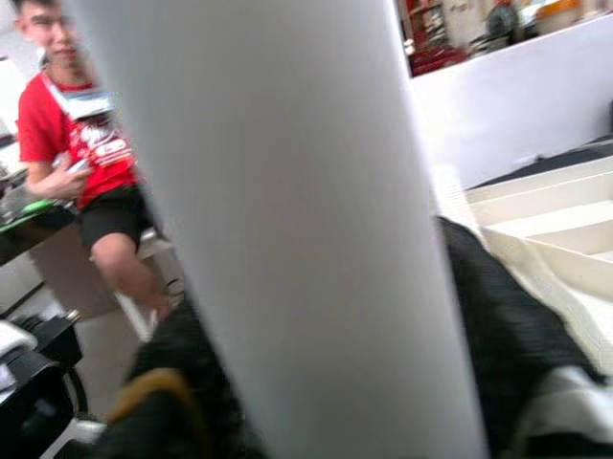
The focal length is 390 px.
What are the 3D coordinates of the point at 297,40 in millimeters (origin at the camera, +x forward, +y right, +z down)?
(48, -1, -23)

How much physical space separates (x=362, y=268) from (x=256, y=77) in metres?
0.03

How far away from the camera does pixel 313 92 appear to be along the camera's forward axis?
0.05 m

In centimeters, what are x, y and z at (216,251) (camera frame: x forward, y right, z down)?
(6.0, -1.3, 0.4)

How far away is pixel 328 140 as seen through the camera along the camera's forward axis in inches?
2.06

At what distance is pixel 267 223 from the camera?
0.181ft

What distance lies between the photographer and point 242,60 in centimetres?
5.0

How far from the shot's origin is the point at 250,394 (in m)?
0.06

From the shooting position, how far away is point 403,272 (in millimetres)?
59

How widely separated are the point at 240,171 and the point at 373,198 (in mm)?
19

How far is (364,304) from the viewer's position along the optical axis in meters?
0.06

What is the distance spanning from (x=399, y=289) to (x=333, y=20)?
0.04 metres

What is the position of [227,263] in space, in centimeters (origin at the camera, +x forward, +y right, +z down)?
(6.1, -1.2, 0.6)

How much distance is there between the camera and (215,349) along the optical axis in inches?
2.61

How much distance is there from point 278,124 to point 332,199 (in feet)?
0.04

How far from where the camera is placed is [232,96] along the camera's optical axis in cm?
5.1
